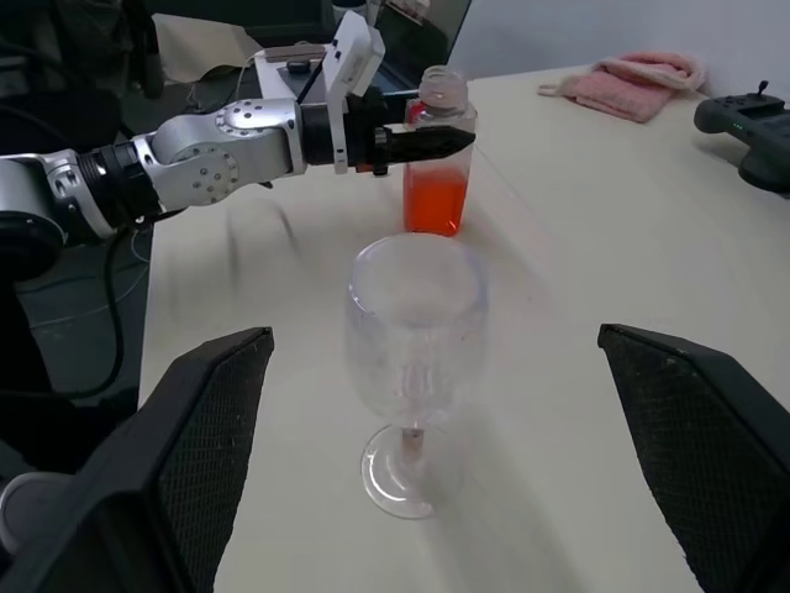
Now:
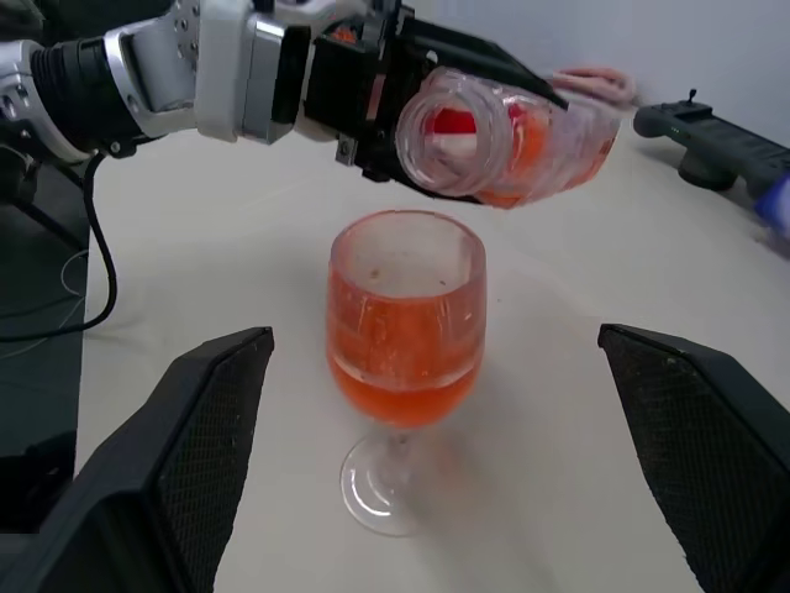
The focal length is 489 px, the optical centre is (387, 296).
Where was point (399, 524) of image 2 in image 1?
[413, 507]
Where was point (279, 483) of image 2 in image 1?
[307, 461]
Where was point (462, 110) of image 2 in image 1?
moved
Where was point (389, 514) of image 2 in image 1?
[403, 498]
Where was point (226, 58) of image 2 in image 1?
moved
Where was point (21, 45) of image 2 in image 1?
moved
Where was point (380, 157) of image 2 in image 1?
moved
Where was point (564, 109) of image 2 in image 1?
moved
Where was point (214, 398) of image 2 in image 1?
on the gripper
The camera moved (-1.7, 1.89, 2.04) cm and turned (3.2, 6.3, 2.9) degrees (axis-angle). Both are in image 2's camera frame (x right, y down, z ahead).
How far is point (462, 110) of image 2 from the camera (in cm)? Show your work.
Match in image 1: it moved, so can't triangulate
Estimated depth ~ 17.1 cm
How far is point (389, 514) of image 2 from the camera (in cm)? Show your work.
Match in image 1: (403, 498)
Lens distortion: small
With the camera's turn undone = (403, 498) rotated by (-3.2, -6.3, -2.9) degrees = (360, 531)
Disparity in x = 360 - 389 = -29 px
Pixels from centre = 360 - 387 = -27 px
Depth = (focal length * move right - pixels from centre * move ahead) / disparity = (489 * (-1.7) - (-27) * 2.04) / (-29) = (-831.3 - (-55.08)) / (-29) = -776.22 / (-29) = 26.8 cm
